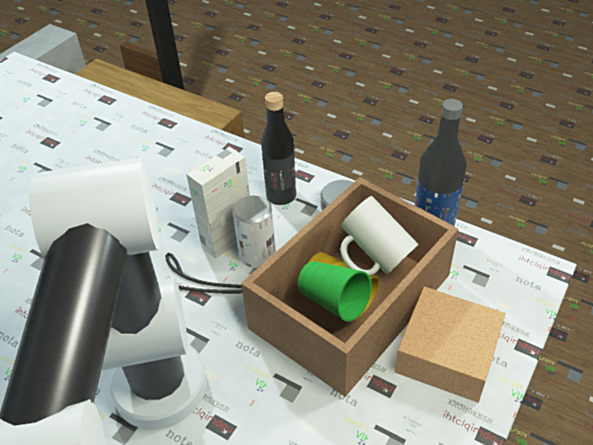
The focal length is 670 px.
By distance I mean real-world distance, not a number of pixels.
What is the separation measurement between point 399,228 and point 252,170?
0.424 meters

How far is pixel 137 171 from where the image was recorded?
723 millimetres

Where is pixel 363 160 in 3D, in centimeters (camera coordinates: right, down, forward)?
(26.8, -24.6, 265.1)

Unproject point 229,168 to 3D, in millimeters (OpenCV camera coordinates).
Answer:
(-110, -89, 1102)

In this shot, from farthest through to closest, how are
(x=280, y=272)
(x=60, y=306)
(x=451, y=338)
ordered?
1. (x=280, y=272)
2. (x=451, y=338)
3. (x=60, y=306)

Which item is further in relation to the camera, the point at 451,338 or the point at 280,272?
the point at 280,272

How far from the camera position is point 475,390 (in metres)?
0.967

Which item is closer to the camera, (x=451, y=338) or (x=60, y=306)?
(x=60, y=306)

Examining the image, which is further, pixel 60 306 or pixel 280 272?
pixel 280 272

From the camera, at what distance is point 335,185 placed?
127.3 cm

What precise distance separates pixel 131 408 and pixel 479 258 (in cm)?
63.5

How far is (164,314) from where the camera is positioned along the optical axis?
33.90 inches

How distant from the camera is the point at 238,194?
115.6cm

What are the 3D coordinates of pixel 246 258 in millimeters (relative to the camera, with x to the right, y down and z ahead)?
(-86, 62, 1167)

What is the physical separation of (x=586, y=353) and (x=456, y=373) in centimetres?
124.6

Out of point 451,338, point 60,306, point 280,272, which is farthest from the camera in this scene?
point 280,272

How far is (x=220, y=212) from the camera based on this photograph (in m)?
1.146

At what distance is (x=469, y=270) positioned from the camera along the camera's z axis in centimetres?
116.3

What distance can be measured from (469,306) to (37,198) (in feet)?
2.124

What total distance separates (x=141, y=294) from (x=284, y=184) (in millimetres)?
494

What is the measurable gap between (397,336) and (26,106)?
100.7cm

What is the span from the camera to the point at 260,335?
107.7 cm

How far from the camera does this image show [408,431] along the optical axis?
96.1 cm
